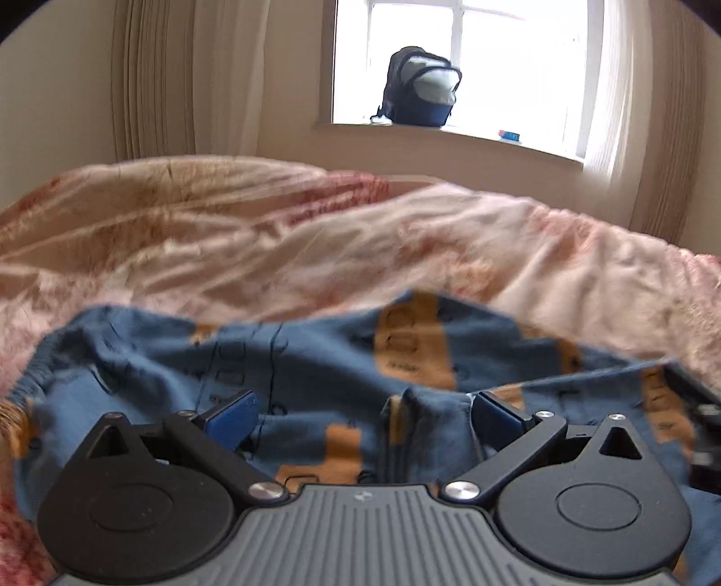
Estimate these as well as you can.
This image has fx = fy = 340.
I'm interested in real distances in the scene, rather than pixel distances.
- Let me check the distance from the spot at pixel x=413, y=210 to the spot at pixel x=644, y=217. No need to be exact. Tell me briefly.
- Somewhere around 156 centimeters.
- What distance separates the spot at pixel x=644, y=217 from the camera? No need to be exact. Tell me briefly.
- Approximately 115 centimeters.
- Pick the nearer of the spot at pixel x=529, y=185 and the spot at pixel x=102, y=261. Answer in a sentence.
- It looks like the spot at pixel x=102, y=261 is nearer.
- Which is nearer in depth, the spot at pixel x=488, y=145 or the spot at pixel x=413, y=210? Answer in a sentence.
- I'd say the spot at pixel x=413, y=210.
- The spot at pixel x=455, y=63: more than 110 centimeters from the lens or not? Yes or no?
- Yes.
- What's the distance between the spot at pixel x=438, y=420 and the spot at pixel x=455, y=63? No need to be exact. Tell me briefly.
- Best guess: 217 centimeters.
